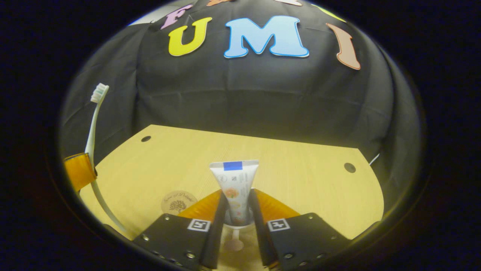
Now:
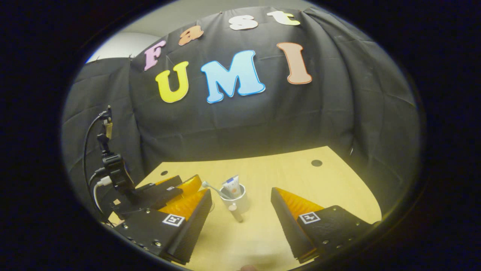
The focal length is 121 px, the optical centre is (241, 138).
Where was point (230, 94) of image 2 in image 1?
[259, 50]
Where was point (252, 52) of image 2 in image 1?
[296, 19]
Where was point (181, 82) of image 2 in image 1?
[197, 35]
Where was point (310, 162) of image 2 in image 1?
[342, 164]
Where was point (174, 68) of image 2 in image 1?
[193, 23]
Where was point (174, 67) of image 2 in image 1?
[193, 23]
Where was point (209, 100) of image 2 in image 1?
[227, 54]
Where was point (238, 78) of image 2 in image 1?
[274, 36]
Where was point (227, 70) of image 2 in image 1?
[261, 27]
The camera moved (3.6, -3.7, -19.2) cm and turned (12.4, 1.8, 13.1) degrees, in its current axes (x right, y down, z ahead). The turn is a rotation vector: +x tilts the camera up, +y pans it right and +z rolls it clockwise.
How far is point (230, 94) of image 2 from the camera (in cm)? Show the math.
Match in image 1: (259, 50)
Lens distortion: too large to triangulate
Depth ≈ 62.2 cm
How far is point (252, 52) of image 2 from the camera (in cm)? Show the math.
Match in image 1: (296, 19)
Lens distortion: too large to triangulate
Depth ≈ 51.6 cm
